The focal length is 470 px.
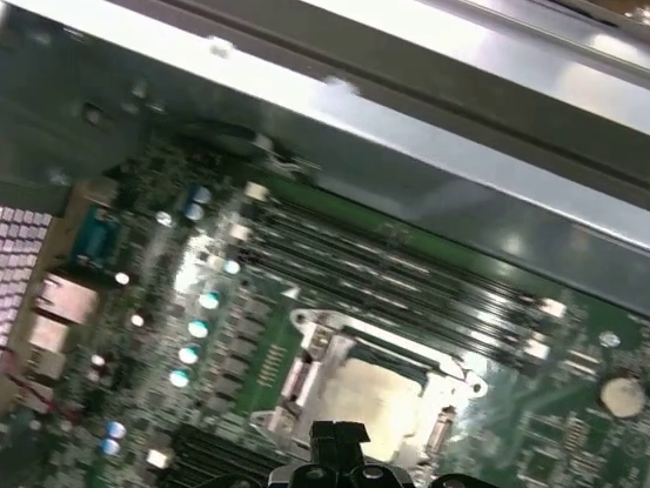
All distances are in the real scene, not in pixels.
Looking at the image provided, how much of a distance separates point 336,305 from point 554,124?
0.532ft

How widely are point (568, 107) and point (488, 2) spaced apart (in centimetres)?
21.4

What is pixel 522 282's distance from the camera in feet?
0.769

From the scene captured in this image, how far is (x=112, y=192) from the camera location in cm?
21.1

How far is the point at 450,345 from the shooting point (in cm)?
23.4

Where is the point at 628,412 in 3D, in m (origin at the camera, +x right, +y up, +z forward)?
(0.149, -0.083, 0.230)

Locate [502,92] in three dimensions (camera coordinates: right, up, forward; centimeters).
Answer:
(3.1, 2.7, 8.5)

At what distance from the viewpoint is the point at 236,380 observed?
0.232 metres

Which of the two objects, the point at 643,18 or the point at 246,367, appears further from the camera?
the point at 643,18

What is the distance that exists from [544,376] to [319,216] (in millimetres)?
140

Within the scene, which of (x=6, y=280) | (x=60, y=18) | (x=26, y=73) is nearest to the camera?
(x=60, y=18)

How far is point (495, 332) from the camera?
23.3 centimetres

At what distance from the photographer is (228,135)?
18.8 cm

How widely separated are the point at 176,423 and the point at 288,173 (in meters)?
0.140

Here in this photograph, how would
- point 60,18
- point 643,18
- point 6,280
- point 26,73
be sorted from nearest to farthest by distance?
point 60,18
point 26,73
point 6,280
point 643,18

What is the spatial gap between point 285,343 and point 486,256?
10.9cm

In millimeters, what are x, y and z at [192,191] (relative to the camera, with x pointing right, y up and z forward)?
(-67, 27, 235)

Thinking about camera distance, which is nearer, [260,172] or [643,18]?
[260,172]

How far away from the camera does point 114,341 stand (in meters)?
0.233

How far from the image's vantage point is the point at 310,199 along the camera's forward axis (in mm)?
236

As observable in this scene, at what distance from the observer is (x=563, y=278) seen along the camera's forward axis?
0.216 metres

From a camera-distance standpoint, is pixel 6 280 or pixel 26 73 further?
pixel 6 280
